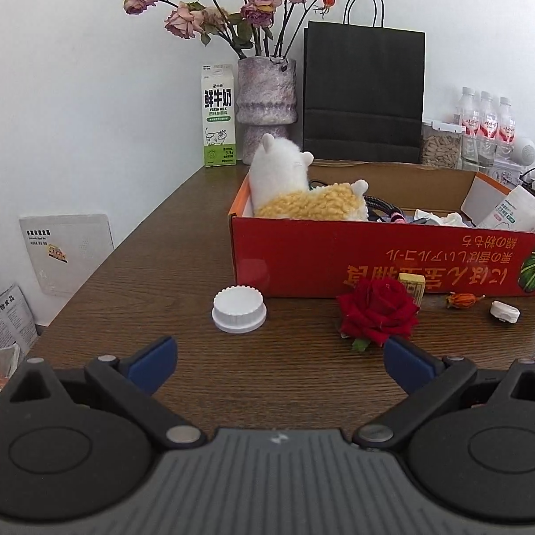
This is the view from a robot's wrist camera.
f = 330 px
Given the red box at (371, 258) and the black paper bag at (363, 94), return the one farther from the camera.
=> The black paper bag.
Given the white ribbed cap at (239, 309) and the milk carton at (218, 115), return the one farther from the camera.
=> The milk carton.
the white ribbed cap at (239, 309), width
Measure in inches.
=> About 1.6 inches.
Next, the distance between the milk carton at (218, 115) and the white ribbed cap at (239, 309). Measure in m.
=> About 0.558 metres.
